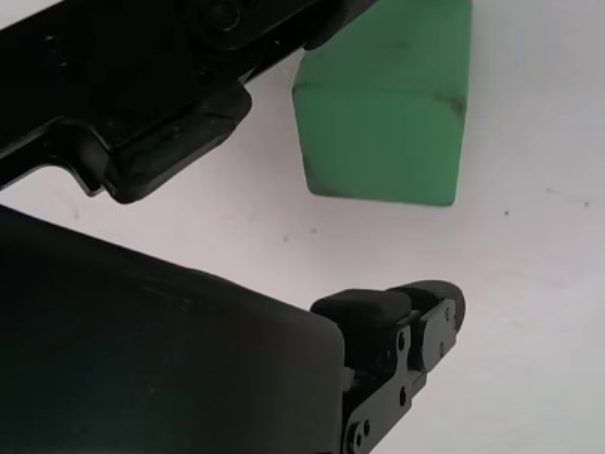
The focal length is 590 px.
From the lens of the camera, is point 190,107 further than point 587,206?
No

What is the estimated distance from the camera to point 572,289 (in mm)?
289

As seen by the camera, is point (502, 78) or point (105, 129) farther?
point (502, 78)

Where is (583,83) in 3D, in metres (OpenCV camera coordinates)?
(0.095, -0.049, 0.196)

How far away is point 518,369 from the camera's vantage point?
0.367 meters

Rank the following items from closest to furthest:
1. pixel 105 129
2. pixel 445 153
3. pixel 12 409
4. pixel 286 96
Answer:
1. pixel 12 409
2. pixel 105 129
3. pixel 445 153
4. pixel 286 96

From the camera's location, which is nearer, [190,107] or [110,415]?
[110,415]

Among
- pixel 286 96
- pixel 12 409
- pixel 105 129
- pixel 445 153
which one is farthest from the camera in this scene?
pixel 286 96

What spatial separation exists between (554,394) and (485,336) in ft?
0.243

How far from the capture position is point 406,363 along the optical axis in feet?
0.458

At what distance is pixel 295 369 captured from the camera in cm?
8.9

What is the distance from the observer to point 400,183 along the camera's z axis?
0.596ft

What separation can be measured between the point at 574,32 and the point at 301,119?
3.61 inches

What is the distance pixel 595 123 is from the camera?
0.682 feet

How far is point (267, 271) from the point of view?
350 millimetres

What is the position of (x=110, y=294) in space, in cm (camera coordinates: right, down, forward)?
(-2.2, 0.8, 6.9)

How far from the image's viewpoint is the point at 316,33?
0.361 ft

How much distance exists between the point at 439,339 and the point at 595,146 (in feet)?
0.366

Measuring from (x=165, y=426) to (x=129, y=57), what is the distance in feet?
0.182

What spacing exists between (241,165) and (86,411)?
0.219 meters

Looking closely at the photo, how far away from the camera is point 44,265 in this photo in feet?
0.213

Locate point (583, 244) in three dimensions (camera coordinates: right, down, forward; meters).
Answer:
(0.123, 0.008, 0.260)

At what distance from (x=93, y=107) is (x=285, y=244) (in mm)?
237
